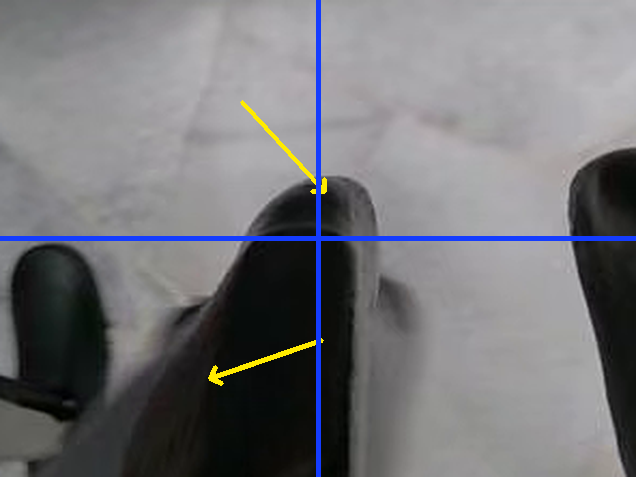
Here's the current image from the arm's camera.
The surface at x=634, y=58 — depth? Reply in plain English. About 23.5 in.
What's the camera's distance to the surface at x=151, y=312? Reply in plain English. I'd say 25.7 in.
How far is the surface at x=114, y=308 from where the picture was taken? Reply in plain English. It's roughly 25.8 in from the lens.
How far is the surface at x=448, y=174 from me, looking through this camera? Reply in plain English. The depth is 24.3 in.
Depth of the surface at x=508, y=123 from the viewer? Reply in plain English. About 24.0 in from the camera.
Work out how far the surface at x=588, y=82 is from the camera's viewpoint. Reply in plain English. 23.7 in, roughly.
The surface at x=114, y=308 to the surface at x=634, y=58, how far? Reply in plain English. Just about 16.5 in.
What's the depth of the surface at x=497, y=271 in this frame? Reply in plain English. I'd say 24.4 in.
